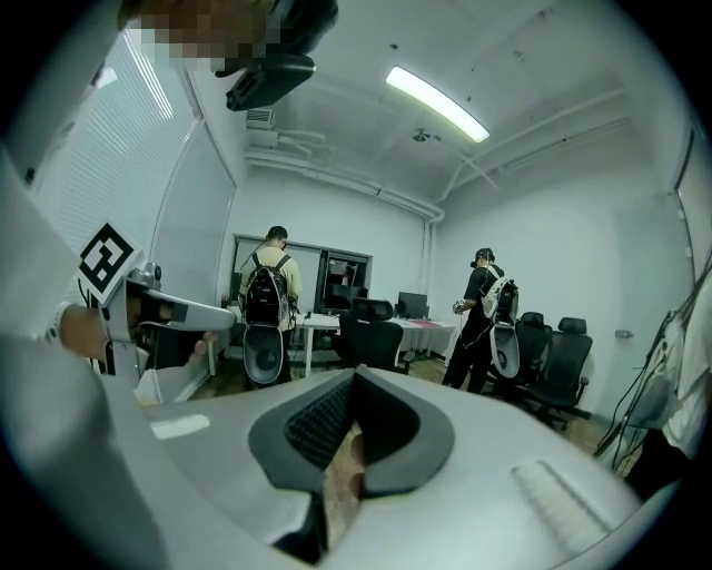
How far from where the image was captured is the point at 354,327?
1222 mm

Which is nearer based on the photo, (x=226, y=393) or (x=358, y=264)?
(x=226, y=393)

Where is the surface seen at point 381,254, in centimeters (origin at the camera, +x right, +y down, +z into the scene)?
(46.2, -56.4, 289.0)

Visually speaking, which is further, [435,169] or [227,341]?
[435,169]

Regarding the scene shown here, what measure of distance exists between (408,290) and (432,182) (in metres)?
2.263

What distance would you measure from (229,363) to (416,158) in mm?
4298

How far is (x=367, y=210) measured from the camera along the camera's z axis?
9.144 ft

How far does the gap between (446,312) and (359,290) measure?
5.795ft

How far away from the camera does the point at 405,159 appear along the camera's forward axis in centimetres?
246.5

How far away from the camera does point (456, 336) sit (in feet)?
8.653

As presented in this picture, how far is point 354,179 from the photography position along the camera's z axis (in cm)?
229.7

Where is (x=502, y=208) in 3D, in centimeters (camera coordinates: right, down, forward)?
(229.4, -121.2, 198.1)

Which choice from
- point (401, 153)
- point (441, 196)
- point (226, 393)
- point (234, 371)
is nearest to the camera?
point (226, 393)

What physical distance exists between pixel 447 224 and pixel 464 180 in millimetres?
886

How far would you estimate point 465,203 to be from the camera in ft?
8.577

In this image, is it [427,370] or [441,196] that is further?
[441,196]

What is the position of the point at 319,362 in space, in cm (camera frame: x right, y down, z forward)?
(-53.7, 117.2, 245.3)

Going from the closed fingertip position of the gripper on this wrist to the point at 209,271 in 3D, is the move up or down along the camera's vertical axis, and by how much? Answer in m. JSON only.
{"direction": "up", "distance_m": 0.232}

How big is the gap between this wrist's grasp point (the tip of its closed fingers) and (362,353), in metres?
1.203

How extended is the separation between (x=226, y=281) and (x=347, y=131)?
2.869 meters

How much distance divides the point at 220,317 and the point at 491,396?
2.725 m

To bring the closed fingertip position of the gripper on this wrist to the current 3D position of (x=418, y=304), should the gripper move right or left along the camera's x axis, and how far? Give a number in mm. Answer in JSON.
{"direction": "right", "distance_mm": 1148}

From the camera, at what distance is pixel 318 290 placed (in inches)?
106.53

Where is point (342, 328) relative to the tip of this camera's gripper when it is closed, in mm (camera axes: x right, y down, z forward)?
(-94, 289, 1227)

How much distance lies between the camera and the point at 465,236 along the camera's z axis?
2.631 m

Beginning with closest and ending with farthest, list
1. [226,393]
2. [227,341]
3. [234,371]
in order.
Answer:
[226,393], [234,371], [227,341]

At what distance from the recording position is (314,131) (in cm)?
202.1
